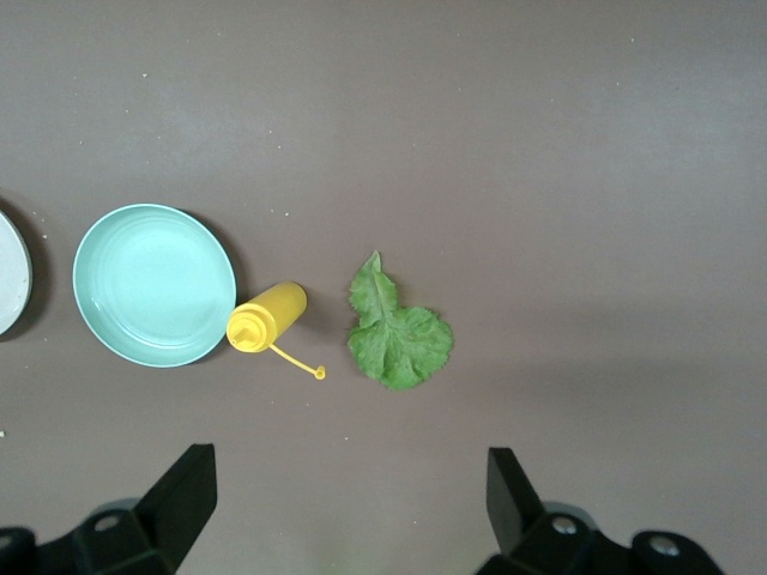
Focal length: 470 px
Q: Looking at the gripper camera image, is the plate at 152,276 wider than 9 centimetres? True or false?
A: True.
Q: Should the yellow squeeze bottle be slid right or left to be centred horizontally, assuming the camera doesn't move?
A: Right.
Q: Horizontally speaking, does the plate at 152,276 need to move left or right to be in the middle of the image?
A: Right.
